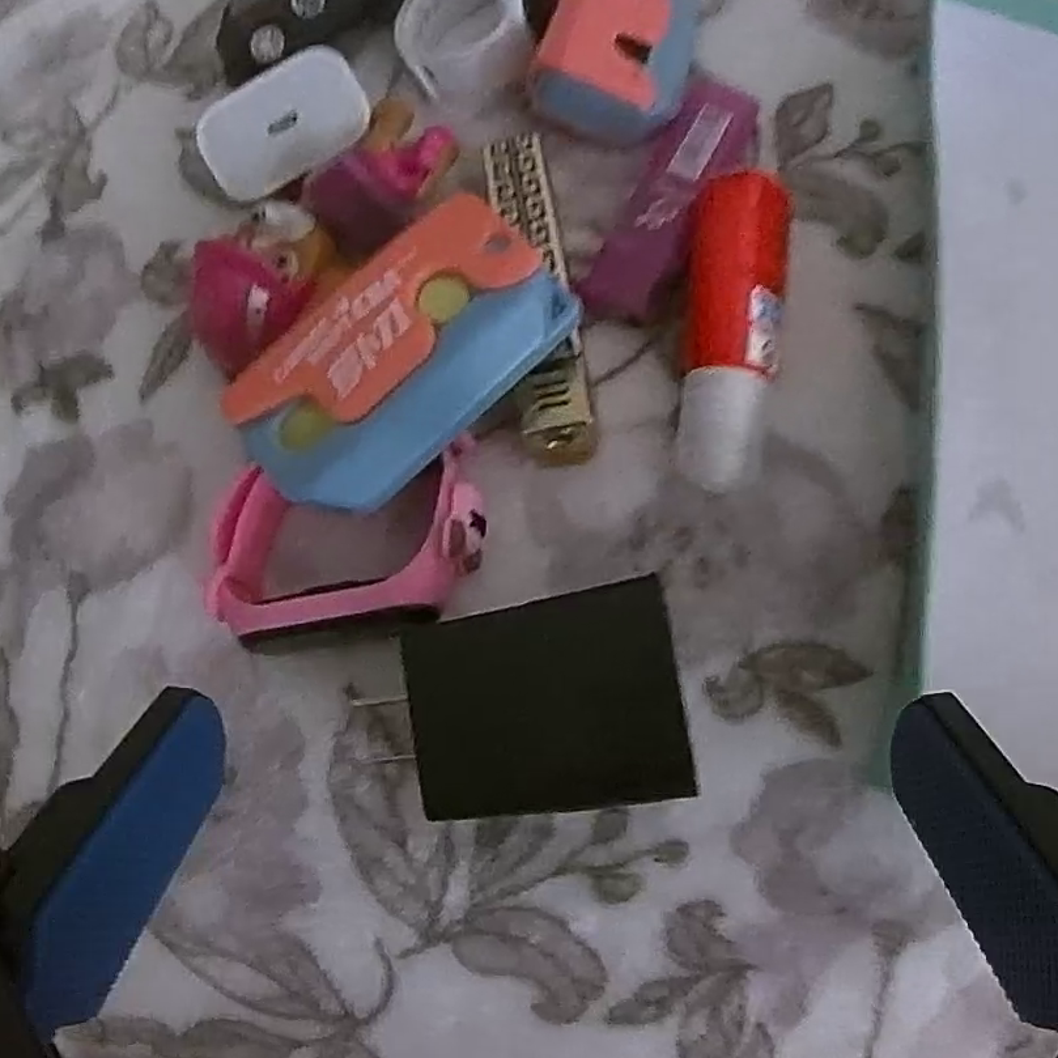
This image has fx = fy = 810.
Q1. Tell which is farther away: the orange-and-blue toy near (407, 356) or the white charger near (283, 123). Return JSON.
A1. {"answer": "white charger"}

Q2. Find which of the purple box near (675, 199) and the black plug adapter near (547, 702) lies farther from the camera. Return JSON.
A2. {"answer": "purple box"}

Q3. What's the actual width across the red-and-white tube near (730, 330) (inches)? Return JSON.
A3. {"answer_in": 0.8}

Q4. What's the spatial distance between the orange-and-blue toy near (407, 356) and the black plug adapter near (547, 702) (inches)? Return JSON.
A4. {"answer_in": 2.7}

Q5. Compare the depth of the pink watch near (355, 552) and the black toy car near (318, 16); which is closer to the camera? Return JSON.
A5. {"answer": "pink watch"}

